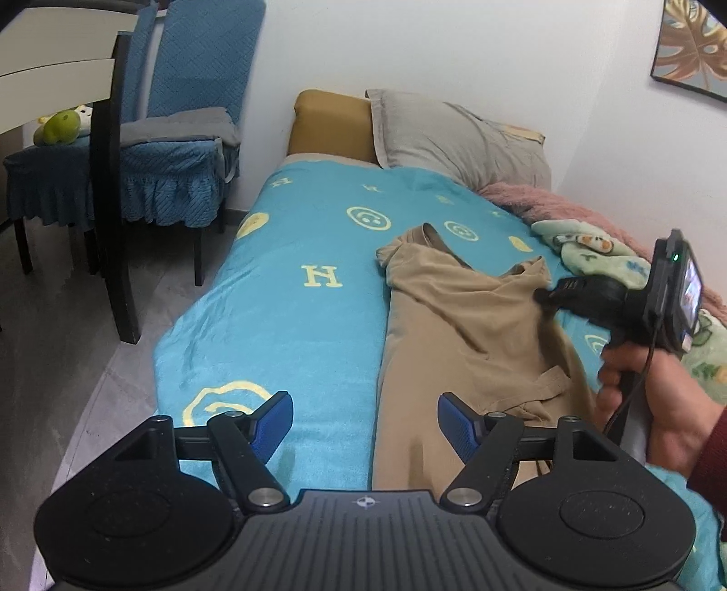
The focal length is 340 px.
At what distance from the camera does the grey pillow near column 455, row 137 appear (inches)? 35.8 inches.
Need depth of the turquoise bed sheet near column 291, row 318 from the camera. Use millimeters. 328 millimeters.
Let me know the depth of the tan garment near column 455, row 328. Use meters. 0.323 meters.
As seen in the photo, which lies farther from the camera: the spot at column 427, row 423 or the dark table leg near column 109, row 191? The dark table leg near column 109, row 191.
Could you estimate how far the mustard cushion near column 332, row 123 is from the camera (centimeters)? 90.9 centimeters.
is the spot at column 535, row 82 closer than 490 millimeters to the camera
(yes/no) No.
